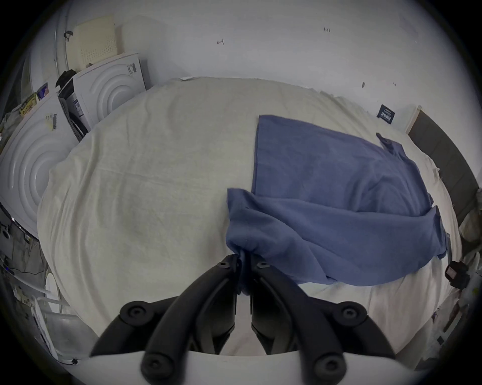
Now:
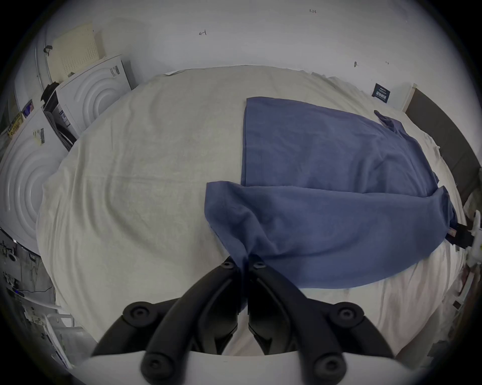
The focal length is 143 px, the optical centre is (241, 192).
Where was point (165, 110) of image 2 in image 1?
[182, 117]
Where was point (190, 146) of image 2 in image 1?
[206, 155]
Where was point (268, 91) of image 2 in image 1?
[279, 110]
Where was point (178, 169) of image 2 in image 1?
[194, 175]
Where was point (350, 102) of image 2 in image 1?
[354, 125]
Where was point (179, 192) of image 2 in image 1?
[195, 196]
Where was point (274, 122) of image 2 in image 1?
[282, 141]
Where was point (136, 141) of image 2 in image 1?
[154, 143]
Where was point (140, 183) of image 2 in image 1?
[157, 184]
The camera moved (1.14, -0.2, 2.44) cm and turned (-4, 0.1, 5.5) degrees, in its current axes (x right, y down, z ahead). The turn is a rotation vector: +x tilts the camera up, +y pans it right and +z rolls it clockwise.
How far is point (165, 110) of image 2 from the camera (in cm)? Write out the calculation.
Match in image 1: (182, 117)
Lens distortion: too large to triangulate
Estimated depth ≈ 27.0 cm
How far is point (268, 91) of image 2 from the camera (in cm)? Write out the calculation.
Match in image 1: (279, 110)
Lens distortion: too large to triangulate
Estimated depth ≈ 31.0 cm
